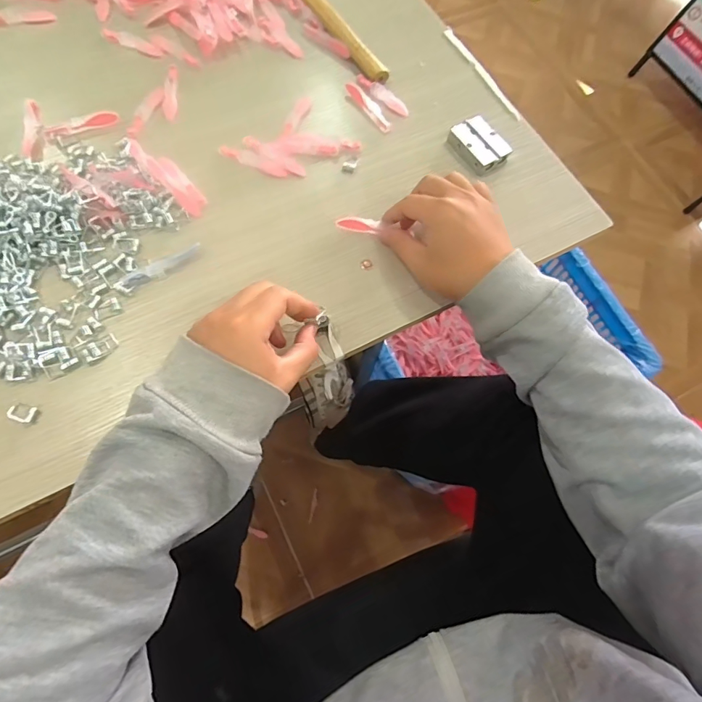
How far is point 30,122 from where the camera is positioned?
0.470 meters

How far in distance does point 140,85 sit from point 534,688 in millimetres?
704

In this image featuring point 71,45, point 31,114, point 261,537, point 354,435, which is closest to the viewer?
point 31,114

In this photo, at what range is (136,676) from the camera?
0.275 meters

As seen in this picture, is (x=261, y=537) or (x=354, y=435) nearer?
(x=354, y=435)

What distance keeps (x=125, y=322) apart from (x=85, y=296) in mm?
47

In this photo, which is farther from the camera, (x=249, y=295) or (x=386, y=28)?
(x=386, y=28)

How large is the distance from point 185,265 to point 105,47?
1.098 ft

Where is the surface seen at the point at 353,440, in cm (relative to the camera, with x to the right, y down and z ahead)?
(0.4, 15.2, 73.0)

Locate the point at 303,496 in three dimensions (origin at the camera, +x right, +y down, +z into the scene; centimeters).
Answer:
(-12.0, 36.6, 108.2)

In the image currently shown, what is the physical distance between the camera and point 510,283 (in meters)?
0.356

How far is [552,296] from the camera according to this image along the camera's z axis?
0.355 meters

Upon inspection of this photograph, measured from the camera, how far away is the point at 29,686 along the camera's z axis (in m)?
0.229

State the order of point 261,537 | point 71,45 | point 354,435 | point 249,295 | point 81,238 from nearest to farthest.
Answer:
point 249,295 < point 81,238 < point 71,45 < point 354,435 < point 261,537

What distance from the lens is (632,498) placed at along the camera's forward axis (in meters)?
0.340

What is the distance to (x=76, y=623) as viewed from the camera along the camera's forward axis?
0.245m

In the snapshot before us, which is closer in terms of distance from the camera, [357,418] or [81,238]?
[81,238]

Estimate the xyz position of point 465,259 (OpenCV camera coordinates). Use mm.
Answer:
(96, -77, 363)

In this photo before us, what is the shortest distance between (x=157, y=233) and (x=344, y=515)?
2.808ft

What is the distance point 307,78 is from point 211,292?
1.010ft

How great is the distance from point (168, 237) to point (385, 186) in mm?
234

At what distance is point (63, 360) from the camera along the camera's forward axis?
1.251 ft

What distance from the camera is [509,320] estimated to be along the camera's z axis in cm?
36.0
